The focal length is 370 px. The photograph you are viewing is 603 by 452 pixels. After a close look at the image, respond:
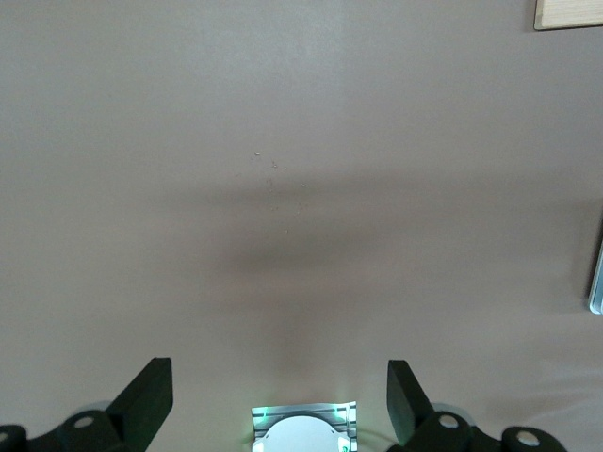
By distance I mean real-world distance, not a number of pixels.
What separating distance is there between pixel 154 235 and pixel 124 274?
87 mm

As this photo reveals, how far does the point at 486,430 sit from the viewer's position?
715 mm

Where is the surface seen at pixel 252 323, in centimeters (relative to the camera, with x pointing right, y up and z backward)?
(-8.8, -15.8, -61.6)

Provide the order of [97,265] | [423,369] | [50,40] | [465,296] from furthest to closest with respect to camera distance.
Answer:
1. [423,369]
2. [465,296]
3. [97,265]
4. [50,40]

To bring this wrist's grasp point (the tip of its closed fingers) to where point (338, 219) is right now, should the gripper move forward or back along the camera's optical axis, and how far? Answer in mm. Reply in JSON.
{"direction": "forward", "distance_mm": 394}

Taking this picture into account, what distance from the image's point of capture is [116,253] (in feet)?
1.860

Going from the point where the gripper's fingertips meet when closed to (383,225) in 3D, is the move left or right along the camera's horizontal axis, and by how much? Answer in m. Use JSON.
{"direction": "right", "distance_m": 0.133}

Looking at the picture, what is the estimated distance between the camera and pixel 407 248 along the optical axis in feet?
1.894

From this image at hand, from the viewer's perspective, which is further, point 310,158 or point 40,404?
point 40,404

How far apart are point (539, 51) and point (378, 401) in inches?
24.47

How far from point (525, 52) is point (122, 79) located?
54.1cm

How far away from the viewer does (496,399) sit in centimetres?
68.9

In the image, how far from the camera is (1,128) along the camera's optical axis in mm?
500

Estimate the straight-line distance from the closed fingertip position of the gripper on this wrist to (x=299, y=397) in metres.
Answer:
0.567

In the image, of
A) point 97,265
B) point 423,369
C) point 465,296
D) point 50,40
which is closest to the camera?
point 50,40

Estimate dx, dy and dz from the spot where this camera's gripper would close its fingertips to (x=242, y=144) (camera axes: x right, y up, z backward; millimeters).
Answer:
(-77, 183, -352)

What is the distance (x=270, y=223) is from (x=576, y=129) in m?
0.465

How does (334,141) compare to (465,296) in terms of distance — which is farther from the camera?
(465,296)

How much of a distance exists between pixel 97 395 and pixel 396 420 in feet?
2.321

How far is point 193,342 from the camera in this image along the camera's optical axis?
2.053ft

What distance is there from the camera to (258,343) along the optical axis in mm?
630

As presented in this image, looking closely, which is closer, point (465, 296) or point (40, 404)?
point (465, 296)

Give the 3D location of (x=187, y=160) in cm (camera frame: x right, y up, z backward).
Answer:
(-16.7, 10.0, -52.2)

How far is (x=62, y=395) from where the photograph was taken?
65.8 cm

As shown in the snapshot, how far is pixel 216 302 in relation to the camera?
0.601m

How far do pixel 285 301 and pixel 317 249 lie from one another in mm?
107

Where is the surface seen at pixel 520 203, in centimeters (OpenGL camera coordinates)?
(33.2, 4.0, -55.7)
